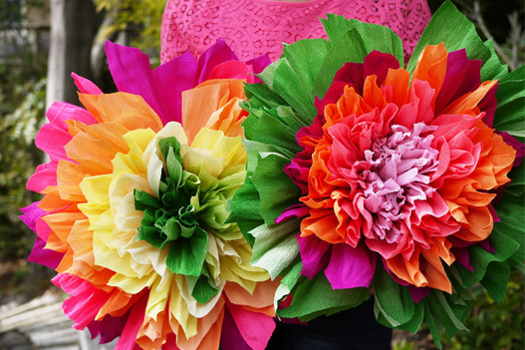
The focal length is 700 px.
What is the length of the ruffled flower center at (395,178) at its widest or tallest, whichever is longer? Report lengths in millimetres. Roughly is fine.
141 mm
The leaf at (367,34) from the green petal at (322,299), distance? Report lengths in millimetres. Roughly is fine.
329 mm
Camera-to-ruffled flower center at (395,178) range? Report lengths in millimetres. Roughly is fine.
800 mm
will need to grip the green flower center at (178,220), how wide is it
Report lengths in millimetres. Roughly is fine.
109 mm
what depth is the magenta petal at (133,74) at
Report lengths in millimetres. Roughly is fine.
939 mm
Can the hand, opened 41 mm, get around the ruffled flower center at (395,178)?
no
Can you estimate how long the green flower center at (178,220) is? Report lengths in millimetres. Roughly is fine.
205 mm
